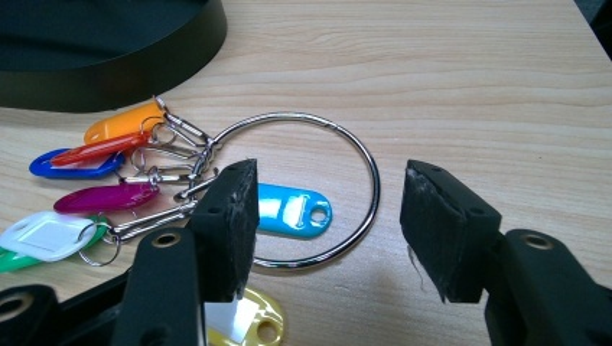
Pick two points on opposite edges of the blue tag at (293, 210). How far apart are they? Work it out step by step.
Physical span: about 2.2 cm
Edges: (290, 236), (297, 187)
Span in the image = sqrt((297 - 290)^2 + (236 - 187)^2) = 49 px
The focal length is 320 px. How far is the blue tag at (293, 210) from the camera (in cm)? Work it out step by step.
Depth = focal length * physical span / span in the image = 320 * 2.2 / 49 = 14.4 cm
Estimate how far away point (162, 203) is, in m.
0.15
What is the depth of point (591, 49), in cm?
19.1
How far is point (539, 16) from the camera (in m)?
0.22
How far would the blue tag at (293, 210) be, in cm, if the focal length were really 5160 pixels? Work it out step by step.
Depth = focal length * physical span / span in the image = 5160 * 2.2 / 49 = 231.7 cm
